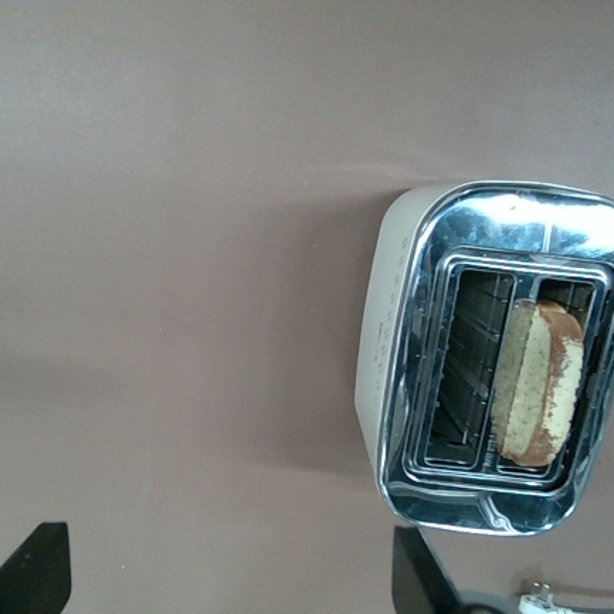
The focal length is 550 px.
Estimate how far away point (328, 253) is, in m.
0.53
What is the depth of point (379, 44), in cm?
48.5
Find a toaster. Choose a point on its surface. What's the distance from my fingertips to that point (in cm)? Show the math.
Where the fingertips would meet: pixel (236, 538), depth ≈ 16.4 cm
Toaster: pixel (470, 250), depth ≈ 34.9 cm
Forward = object depth − fingertip depth = 34.9 − 16.4 = 18.5 cm
Right of the fingertips ≈ 13.7 cm
Down from the fingertips ≈ -11.6 cm
Straight-line distance = √(forward² + right² + down²) = √(18.5² + 13.7² + (-11.6)²) = 25.8 cm
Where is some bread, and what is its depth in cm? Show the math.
Location: (539, 367)
Opposite edges: (519, 463), (553, 302)
Apparent span = √((553 − 519)² + (463 − 302)²) = 165 px
Physical span ≈ 10.6 cm
Distance from the camera = focal length × physical span / apparent span = 550 × 10.6 / 165 = 35.3 cm
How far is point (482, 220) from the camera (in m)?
0.34
